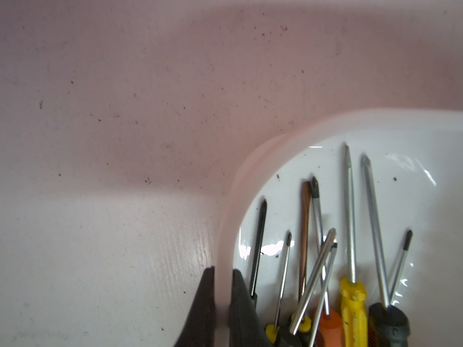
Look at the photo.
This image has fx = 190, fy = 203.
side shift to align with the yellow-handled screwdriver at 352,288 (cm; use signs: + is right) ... 9.5
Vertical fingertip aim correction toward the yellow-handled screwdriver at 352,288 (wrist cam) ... down
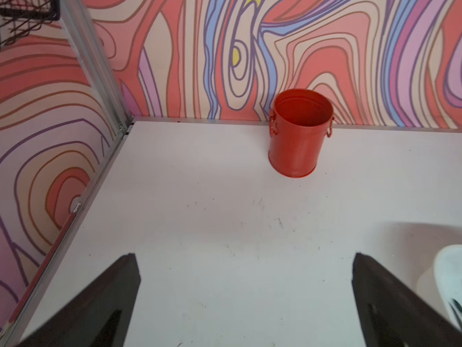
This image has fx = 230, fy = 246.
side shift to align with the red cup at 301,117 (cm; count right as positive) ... 10.9
